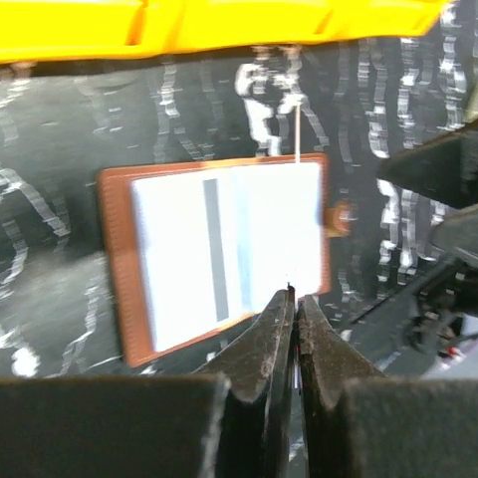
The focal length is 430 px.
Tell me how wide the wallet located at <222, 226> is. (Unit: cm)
10.0
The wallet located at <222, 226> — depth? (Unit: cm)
25.4
